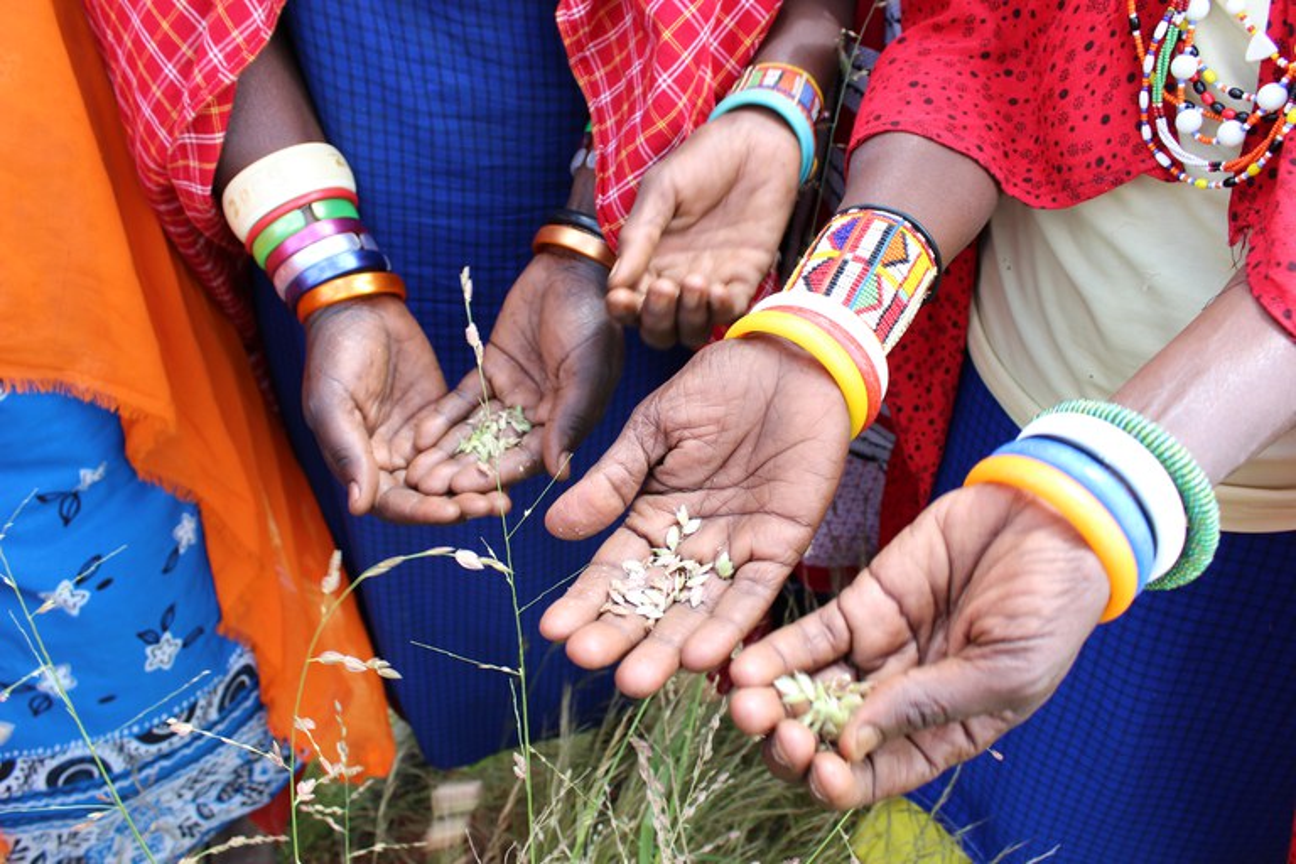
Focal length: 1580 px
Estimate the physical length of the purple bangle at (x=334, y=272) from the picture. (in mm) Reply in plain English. The estimated length of the purple bangle at (x=334, y=272) is 59 millimeters.
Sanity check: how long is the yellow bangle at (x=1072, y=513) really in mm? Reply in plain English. From one end to the other, the yellow bangle at (x=1072, y=513) is roughly 79 millimeters.
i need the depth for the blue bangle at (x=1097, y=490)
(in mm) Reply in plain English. The depth of the blue bangle at (x=1097, y=490) is 668 millimeters.
